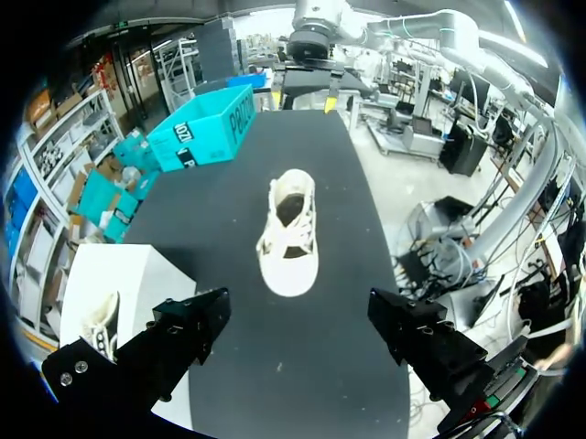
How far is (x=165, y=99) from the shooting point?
100.22 inches

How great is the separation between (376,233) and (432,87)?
2.604 metres

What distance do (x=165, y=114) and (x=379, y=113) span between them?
158.05 inches

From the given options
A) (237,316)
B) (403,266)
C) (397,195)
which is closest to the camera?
(237,316)

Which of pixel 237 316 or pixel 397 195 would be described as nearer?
pixel 237 316

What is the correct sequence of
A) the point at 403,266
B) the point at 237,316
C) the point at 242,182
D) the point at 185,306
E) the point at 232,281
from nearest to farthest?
the point at 185,306 → the point at 237,316 → the point at 232,281 → the point at 242,182 → the point at 403,266

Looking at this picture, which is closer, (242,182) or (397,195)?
(242,182)

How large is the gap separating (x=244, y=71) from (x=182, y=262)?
2062 millimetres

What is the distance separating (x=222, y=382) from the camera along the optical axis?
0.217 meters

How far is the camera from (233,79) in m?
1.231

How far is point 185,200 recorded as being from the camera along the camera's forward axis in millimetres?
459

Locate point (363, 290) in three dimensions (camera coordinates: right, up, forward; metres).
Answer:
(0.115, -0.114, 0.312)

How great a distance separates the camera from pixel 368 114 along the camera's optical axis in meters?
2.382

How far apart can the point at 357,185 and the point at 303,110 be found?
547mm

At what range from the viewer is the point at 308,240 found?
29.7 cm

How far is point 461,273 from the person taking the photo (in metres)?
0.712

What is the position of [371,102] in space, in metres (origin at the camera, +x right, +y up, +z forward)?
(1.248, 2.091, 2.660)

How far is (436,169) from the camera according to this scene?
169.3cm

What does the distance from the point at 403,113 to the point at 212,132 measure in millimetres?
2442

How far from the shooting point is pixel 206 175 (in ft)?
1.698

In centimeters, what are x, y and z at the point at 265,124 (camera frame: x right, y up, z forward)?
(-12.9, 40.3, 69.6)

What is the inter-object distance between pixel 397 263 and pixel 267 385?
3.299 ft

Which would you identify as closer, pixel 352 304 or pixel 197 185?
pixel 352 304
